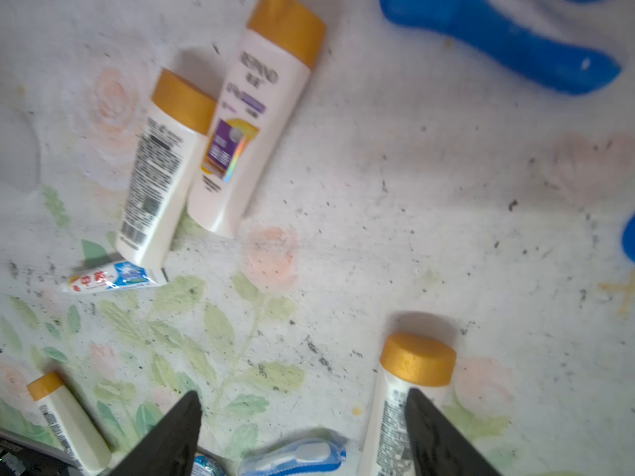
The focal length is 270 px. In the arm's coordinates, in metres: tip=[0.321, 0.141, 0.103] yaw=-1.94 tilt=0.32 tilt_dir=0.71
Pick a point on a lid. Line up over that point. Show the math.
Lid: pixel (283, 20)
Where the gripper would land: (341, 284)
Offset right in the picture ≈ -0.033 m
Offset up in the picture ≈ 0.134 m
Picture right, in the arm's axes = (cos(yaw), sin(yaw)) = (cos(-1.94), sin(-1.94)) = (-0.361, -0.933)
Picture up, in the arm's axes = (-sin(yaw), cos(yaw)) = (0.933, -0.361)
Move = offset right · picture right + offset up · picture up = -0.033 · (-0.361, -0.933) + 0.134 · (0.933, -0.361) = (0.137, -0.018) m
New position = tip + move = (0.321, 0.141) + (0.137, -0.018) = (0.458, 0.123) m
Distance to move = √(0.137² + (-0.018)²) = 0.138 m
Already lined up (within 0.02 m)? 0.138 ≥ 0.02, so no
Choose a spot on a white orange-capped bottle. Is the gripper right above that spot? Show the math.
White orange-capped bottle: pixel (267, 76)
Where the gripper would land: (341, 284)
Offset right in the picture ≈ -0.040 m
Offset up in the picture ≈ 0.112 m
Picture right, in the arm's axes = (cos(yaw), sin(yaw)) = (cos(-1.94), sin(-1.94)) = (-0.361, -0.933)
Picture up, in the arm's axes = (-sin(yaw), cos(yaw)) = (0.933, -0.361)
Move = offset right · picture right + offset up · picture up = -0.040 · (-0.361, -0.933) + 0.112 · (0.933, -0.361) = (0.119, -0.003) m
New position = tip + move = (0.321, 0.141) + (0.119, -0.003) = (0.440, 0.138) m
Distance to move = √(0.119² + (-0.003)²) = 0.119 m
Lined up (within 0.02 m)? 0.119 ≥ 0.02, so no
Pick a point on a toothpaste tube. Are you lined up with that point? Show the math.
Toothpaste tube: pixel (119, 275)
Where the gripper would land: (341, 284)
Offset right in the picture ≈ -0.181 m
Offset up in the picture ≈ -0.012 m, after correcting for the viewing angle (in raw pixels, the point is above the landing spot)
Picture right, in the arm's axes = (cos(yaw), sin(yaw)) = (cos(-1.94), sin(-1.94)) = (-0.361, -0.933)
Picture up, in the arm's axes = (-sin(yaw), cos(yaw)) = (0.933, -0.361)
Move = offset right · picture right + offset up · picture up = -0.181 · (-0.361, -0.933) + (-0.012) · (0.933, -0.361) = (0.054, 0.173) m
New position = tip + move = (0.321, 0.141) + (0.054, 0.173) = (0.375, 0.314) m
Distance to move = √(0.054² + 0.173²) = 0.181 m
Lined up (within 0.02 m)? 0.181 ≥ 0.02, so no
